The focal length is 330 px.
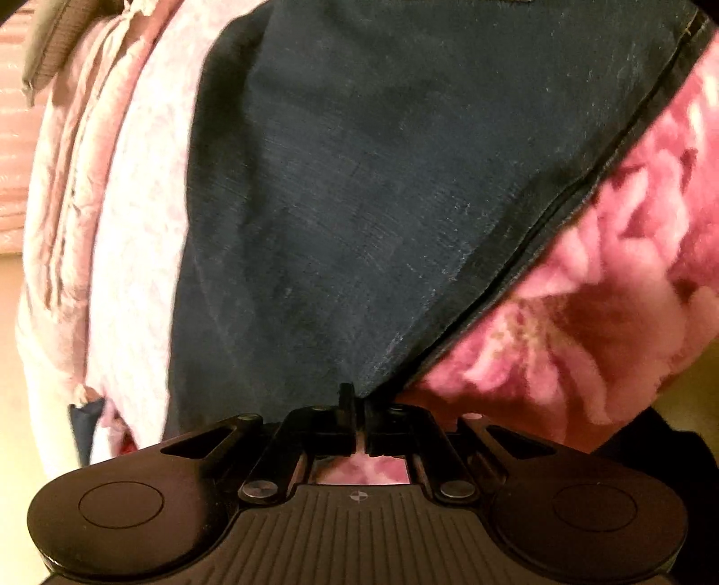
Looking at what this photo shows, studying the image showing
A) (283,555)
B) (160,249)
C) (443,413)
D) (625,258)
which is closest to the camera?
(283,555)

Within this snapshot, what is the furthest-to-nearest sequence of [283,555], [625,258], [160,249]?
1. [160,249]
2. [625,258]
3. [283,555]

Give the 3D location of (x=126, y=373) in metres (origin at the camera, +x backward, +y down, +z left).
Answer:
(-0.490, 0.111, 0.421)

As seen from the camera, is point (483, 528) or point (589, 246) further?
point (589, 246)

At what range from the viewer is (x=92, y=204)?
0.504m

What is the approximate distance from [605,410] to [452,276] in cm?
9.0

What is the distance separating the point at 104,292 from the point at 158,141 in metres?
0.377

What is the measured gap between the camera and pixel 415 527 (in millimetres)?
48

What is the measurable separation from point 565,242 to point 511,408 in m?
0.076

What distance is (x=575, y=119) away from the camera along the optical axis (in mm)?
89

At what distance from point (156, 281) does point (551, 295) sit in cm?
40.6

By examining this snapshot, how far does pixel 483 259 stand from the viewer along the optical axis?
116mm

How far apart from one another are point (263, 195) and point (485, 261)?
124 mm

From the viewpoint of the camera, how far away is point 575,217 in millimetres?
101

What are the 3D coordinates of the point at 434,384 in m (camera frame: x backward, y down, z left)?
(-0.140, 0.032, -0.032)

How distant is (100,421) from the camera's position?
0.515 meters

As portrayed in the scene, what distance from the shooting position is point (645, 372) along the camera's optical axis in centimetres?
9.9

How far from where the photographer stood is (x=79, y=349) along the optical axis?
0.729m

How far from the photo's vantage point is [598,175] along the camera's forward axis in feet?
0.302

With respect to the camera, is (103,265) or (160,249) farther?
(103,265)

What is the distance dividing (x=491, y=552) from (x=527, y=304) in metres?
0.103

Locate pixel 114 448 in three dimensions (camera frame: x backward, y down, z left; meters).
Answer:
(-0.490, 0.270, 0.485)

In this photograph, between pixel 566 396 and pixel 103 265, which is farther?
pixel 103 265
